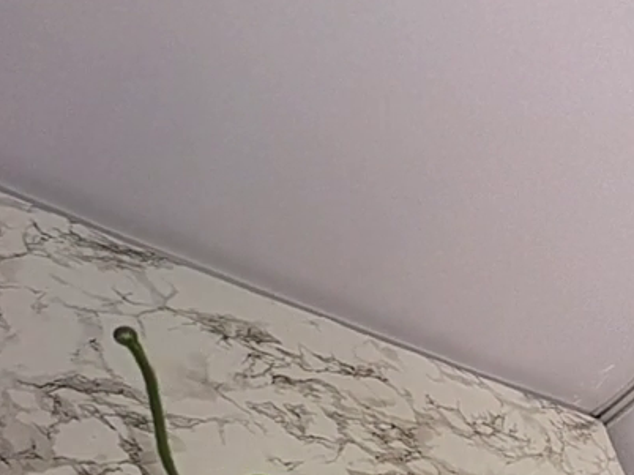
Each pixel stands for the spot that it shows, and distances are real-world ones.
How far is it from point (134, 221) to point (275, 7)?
0.27m

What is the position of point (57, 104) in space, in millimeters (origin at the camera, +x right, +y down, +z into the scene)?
(-255, -135, 475)

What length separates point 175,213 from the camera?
56.1cm

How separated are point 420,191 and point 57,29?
16.06 inches

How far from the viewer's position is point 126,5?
431 millimetres

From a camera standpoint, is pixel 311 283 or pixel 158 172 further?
pixel 311 283

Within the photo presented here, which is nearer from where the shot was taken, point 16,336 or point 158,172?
point 16,336

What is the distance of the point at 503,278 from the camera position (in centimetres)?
65.8

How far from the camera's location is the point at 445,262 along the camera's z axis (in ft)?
2.08

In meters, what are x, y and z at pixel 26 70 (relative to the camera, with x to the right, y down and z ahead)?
(-0.281, -0.167, 0.450)

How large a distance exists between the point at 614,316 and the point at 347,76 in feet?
1.82

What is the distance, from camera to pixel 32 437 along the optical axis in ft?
1.07

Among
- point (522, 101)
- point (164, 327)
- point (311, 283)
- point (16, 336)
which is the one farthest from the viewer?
point (311, 283)

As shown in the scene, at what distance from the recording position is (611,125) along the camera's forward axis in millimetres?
543

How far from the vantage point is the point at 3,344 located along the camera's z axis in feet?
1.21

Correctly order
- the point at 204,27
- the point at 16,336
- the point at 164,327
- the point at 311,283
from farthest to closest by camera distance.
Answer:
the point at 311,283, the point at 164,327, the point at 204,27, the point at 16,336

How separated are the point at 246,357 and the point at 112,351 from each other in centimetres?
13.8

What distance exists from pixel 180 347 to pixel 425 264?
0.31 meters

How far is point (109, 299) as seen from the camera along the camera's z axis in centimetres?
47.0

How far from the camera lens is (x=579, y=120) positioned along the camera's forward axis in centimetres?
53.8

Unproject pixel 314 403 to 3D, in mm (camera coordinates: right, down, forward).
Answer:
(-1, 165, 514)

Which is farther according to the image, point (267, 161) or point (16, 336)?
point (267, 161)

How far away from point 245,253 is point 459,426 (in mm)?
335
